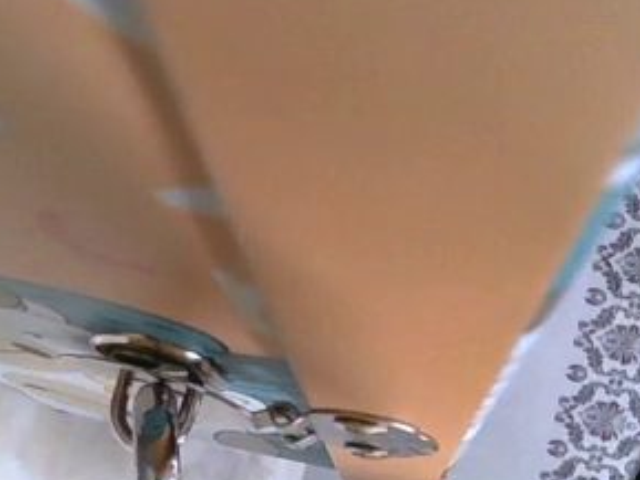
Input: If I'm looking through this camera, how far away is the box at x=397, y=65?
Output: 0.044 meters.
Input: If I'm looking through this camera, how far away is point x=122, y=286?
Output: 0.075 meters.
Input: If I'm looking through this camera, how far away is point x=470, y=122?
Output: 0.047 meters.
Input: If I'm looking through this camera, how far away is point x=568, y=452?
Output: 0.702 meters.
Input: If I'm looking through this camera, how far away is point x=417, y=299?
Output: 0.066 meters.
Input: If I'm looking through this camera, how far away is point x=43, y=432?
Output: 0.184 meters.
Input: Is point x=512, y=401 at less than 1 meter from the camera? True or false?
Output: True.
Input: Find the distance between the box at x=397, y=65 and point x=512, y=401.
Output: 0.692 meters.
